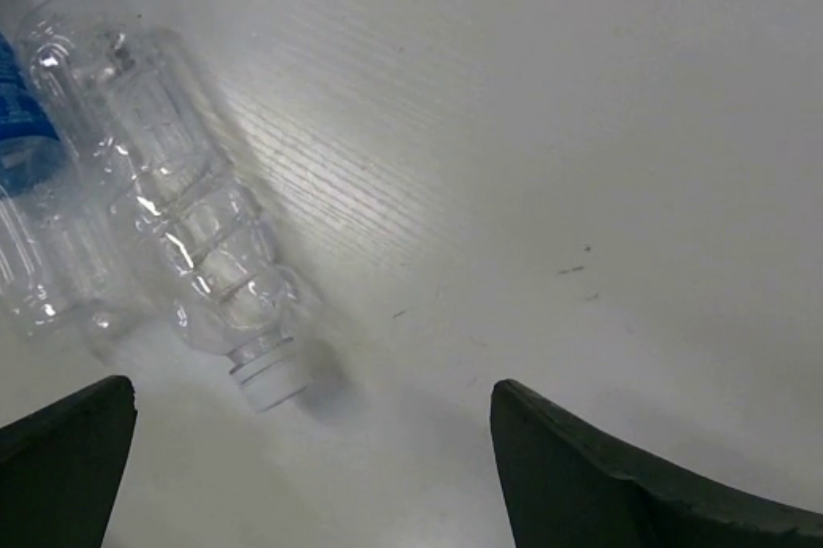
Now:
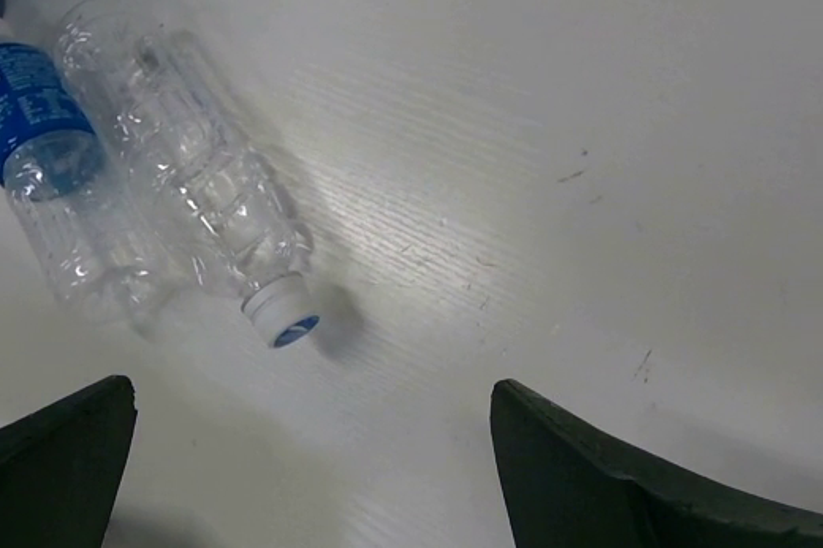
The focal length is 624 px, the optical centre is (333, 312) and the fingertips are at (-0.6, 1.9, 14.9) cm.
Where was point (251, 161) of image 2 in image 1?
[238, 196]
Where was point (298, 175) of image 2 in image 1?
[278, 208]
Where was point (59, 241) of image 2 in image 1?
[20, 269]
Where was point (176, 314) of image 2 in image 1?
[143, 344]
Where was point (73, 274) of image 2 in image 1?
[39, 313]
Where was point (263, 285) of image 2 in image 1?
[256, 352]
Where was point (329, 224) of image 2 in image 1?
[311, 265]
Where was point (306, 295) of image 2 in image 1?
[298, 362]
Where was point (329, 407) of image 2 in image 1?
[308, 464]
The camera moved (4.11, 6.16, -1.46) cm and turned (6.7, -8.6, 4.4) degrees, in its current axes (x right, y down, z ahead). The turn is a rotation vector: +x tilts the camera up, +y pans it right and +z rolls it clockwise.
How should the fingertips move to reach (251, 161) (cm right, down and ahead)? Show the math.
Same point in image 1: (238, 196)
Lens distortion: small
Without the rotation = (238, 196) rotated by (-6.7, 8.6, -4.4) degrees = (327, 275)
Parallax in y = 275 − 161 = 114 px
Pixels from centre = 275 − 312 = -37 px
Depth = (focal length × move down − pixels from centre × move ahead) ÷ parallax = (624 × 6.16 − (-37) × (-1.46)) ÷ 114 = (3843.84 − 54.02) ÷ 114 = 3789.82 ÷ 114 = 33.2 cm
Right of the camera = (x − centre x) × depth ÷ focal length = (251 − 333) × 33.2 ÷ 624 = -4.4 cm
Down from the camera = (y − centre y) × depth ÷ focal length = (161 − 312) × 33.2 ÷ 624 = -8.0 cm
Offset = (right, down, depth) − fingertips = (-4.4, -8.0, 33.2) − (-0.6, 1.9, 14.9) = (-3.8, -9.9, 18.3) cm
Between the fingers? no
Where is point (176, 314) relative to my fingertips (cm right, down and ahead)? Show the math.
Same point in image 1: (143, 344)
Lens distortion: small
Without the rotation = (143, 344) rotated by (-6.7, 8.6, -4.4) degrees = (245, 426)
Parallax in y = 426 − 314 = 112 px
Pixels from centre = 426 − 312 = 114 px
Depth = (focal length × move down − pixels from centre × move ahead) ÷ parallax = (624 × 6.16 − 114 × (-1.46)) ÷ 112 = (3843.84 − (-166.44)) ÷ 112 = 4010.28 ÷ 112 = 35.8 cm
Right of the camera = (x − centre x) × depth ÷ focal length = (176 − 333) × 35.8 ÷ 624 = -9.0 cm
Down from the camera = (y − centre y) × depth ÷ focal length = (314 − 312) × 35.8 ÷ 624 = 0.1 cm
Offset = (right, down, depth) − fingertips = (-9.0, 0.1, 35.8) − (-0.6, 1.9, 14.9) = (-8.4, -1.8, 20.9) cm
Between the fingers? no
